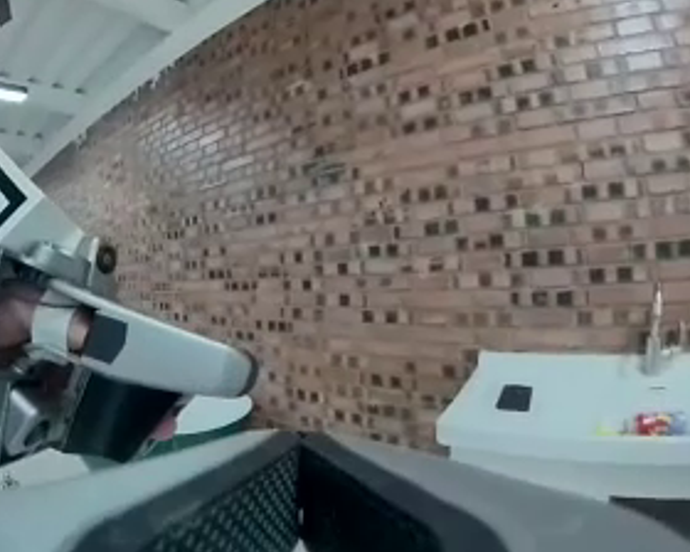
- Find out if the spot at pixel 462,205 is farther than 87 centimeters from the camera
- Yes.
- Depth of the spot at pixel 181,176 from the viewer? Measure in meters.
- The camera is 1.912 meters from the spot at pixel 181,176.
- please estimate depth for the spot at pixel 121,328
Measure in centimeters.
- Estimated at 15.0 centimeters.
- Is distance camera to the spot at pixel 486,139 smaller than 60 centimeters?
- No.
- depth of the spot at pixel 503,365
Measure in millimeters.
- It's 1095 millimeters away.
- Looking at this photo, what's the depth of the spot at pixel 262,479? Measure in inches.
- It's roughly 3.8 inches from the lens.
